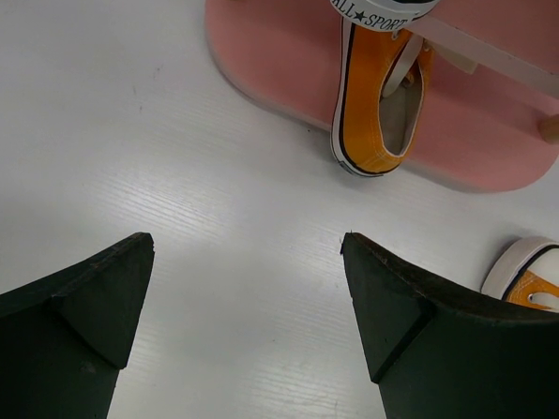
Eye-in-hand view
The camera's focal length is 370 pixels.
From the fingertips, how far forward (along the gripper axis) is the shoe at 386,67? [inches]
It's 7.2 in.
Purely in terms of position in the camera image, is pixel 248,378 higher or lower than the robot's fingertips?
Pixel 248,378 is lower in the camera image.
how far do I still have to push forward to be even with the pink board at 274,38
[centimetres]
About 25.2 cm along the axis.
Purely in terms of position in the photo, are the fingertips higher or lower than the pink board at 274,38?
The fingertips are lower in the photo.
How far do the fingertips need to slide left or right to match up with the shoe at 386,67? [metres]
Maybe 0.106 m to the right.
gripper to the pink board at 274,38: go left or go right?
Right for the pink board at 274,38.
